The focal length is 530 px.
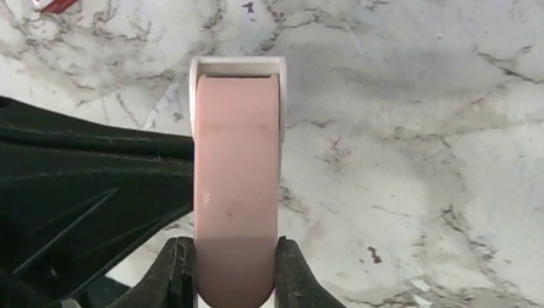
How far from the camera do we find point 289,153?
0.907 feet

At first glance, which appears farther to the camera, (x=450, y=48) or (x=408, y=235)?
(x=408, y=235)

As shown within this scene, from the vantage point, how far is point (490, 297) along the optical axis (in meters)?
0.24

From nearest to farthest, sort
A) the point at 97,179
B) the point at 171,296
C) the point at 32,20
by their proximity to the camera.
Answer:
the point at 171,296 < the point at 97,179 < the point at 32,20

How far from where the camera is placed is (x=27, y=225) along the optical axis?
0.592ft

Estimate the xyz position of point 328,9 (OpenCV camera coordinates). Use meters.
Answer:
(0.025, -0.064, 0.239)

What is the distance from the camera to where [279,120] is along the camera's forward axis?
0.14m

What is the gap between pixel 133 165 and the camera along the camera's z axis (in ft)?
0.58

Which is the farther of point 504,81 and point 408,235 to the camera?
point 408,235

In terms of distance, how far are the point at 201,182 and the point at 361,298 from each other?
0.567 feet

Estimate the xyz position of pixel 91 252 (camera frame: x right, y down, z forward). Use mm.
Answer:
(-68, 37, 195)

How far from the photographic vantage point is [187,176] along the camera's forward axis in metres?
0.18

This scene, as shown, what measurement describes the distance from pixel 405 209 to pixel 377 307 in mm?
61

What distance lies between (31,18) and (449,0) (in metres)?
0.28

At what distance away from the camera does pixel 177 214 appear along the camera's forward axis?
19.3cm

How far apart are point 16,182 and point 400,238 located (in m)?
0.17

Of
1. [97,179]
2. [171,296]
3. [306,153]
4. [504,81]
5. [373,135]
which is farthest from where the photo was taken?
[306,153]

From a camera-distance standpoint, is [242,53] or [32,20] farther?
[32,20]

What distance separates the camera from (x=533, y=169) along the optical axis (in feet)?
0.69

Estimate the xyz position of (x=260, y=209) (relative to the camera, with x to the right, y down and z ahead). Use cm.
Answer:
(-0.3, 1.4, 13.7)

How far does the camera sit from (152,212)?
7.46 inches

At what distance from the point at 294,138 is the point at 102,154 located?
11.7 centimetres

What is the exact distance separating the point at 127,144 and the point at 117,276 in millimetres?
256
